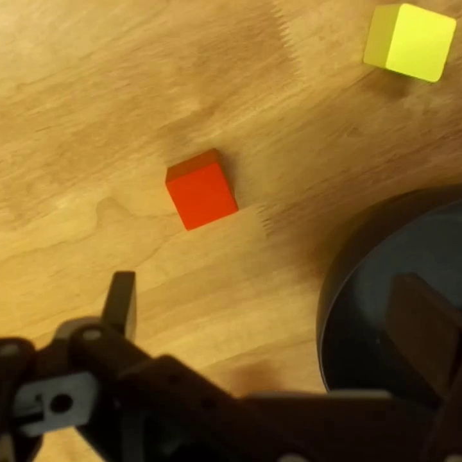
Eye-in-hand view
width (the orange cube located at [201, 196]) (cm): 3.3
the orange cube located at [201, 196] camera range (cm): 26.5
the orange cube located at [201, 196] ↔ the bowl located at [453, 243] distance (cm): 16.7
